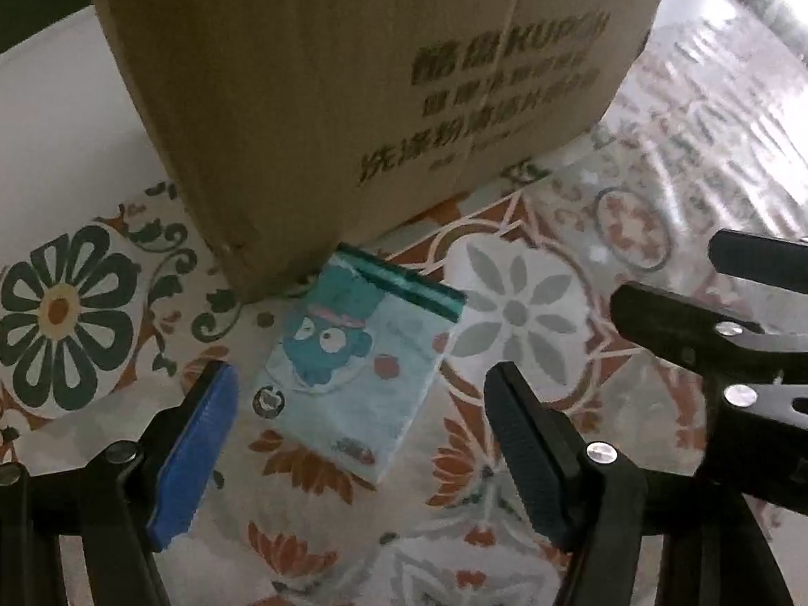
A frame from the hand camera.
Query: Is the tissue pack at column 358, row 369 narrow enough for a parallel gripper with a 5in stroke? Yes or no?
Result: yes
Query: Using the tissue pack at column 358, row 369 as the anchor, which vertical direction in the image is the cardboard box at column 366, row 49? Answer up or down.
Result: up
